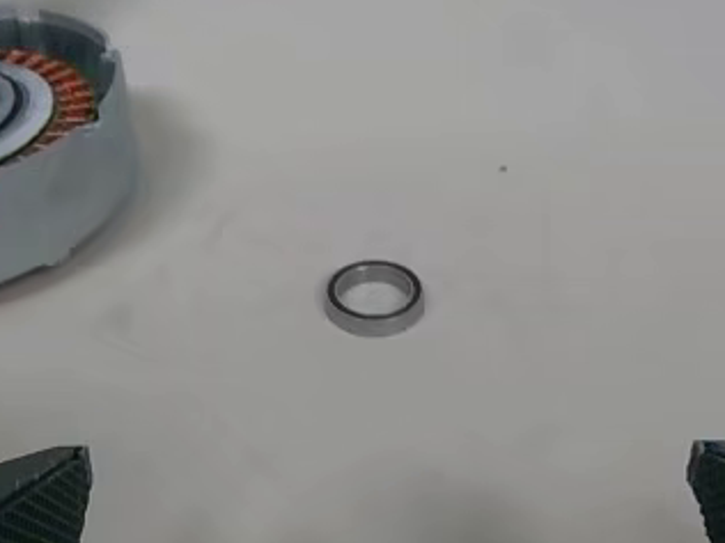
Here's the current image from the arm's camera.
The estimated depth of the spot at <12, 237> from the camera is 18.2 centimetres.
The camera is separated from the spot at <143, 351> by 17.4 centimetres.
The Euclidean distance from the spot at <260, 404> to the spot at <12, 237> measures 6.5 centimetres.
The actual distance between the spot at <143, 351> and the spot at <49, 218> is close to 3.7 centimetres.
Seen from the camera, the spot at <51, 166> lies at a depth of 18.3 centimetres.
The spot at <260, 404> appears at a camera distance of 16.1 centimetres.
